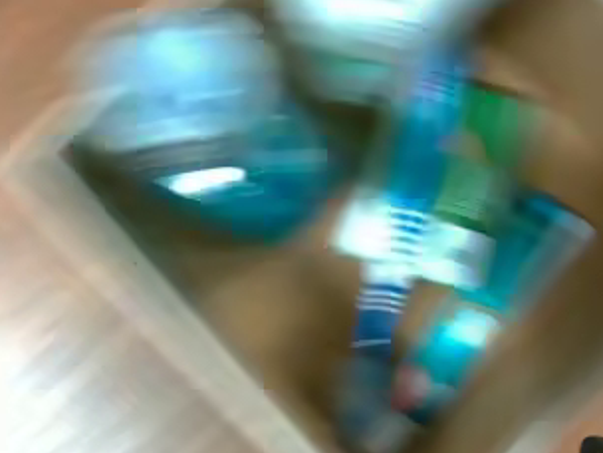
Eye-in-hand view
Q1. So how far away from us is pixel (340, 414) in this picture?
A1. 29.6 centimetres

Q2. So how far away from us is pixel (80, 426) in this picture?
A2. 30.8 centimetres

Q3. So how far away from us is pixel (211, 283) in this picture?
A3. 31.0 centimetres

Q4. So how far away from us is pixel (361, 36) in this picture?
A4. 21.6 centimetres

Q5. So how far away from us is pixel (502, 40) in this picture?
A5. 30.6 centimetres

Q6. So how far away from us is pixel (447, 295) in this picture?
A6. 30.5 centimetres

